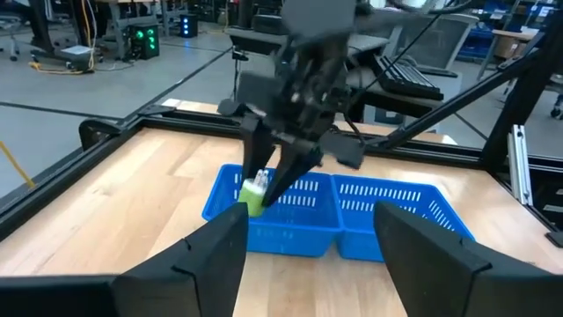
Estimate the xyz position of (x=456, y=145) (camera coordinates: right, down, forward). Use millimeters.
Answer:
(384, -35, 632)

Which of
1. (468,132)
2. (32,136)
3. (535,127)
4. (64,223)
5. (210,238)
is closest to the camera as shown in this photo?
(210,238)

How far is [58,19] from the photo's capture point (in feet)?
12.559

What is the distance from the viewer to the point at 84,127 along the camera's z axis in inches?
19.83

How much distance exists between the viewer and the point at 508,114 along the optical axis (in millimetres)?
529

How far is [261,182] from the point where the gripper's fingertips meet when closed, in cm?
21.0

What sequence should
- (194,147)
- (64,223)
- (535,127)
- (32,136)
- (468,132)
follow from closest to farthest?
(64,223)
(194,147)
(32,136)
(468,132)
(535,127)

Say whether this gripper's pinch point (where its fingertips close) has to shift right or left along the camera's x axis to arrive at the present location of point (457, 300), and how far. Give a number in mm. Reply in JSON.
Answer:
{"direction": "right", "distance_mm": 29}

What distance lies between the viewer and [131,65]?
3.940 m

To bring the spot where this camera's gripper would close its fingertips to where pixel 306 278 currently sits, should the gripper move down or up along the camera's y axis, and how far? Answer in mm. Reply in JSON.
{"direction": "down", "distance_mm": 109}

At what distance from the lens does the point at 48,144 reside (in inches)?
78.47

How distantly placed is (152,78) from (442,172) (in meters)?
3.722

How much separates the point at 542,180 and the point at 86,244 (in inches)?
31.37

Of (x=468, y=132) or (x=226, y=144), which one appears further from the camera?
(x=468, y=132)

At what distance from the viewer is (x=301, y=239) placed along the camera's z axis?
31.1 centimetres

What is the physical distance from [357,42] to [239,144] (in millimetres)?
750

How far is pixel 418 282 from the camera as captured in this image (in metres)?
0.078

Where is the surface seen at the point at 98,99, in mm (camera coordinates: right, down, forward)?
(-1836, -620, 2806)

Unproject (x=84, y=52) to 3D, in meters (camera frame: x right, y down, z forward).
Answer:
(-2.481, -1.354, 3.502)

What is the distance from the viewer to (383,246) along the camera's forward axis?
9.8 centimetres

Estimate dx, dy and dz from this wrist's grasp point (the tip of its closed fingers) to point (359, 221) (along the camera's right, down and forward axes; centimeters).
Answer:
(9.6, 6.5, 29.0)

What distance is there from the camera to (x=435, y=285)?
70mm

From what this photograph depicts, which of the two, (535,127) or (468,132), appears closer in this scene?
(468,132)

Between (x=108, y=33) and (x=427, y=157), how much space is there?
4.834 metres

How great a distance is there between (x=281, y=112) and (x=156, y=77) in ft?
12.602

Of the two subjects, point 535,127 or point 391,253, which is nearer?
point 391,253

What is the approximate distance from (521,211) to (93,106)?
10.290ft
